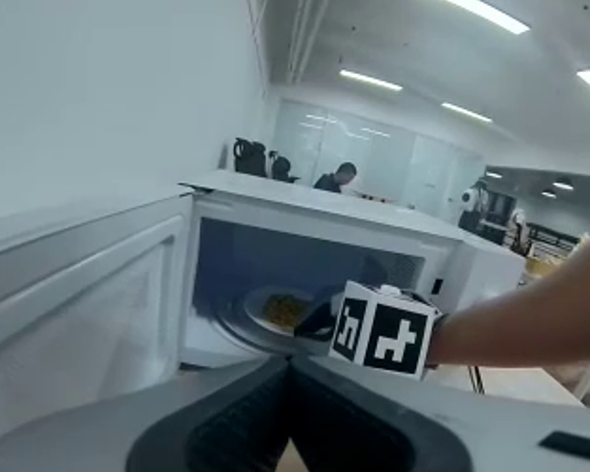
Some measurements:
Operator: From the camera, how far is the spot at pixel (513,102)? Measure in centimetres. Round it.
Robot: 434cm
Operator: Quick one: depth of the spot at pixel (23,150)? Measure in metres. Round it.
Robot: 0.35m
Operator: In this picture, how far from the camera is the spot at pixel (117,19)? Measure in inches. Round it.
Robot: 19in
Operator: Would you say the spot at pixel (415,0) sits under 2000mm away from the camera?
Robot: No
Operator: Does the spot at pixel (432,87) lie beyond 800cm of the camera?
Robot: No
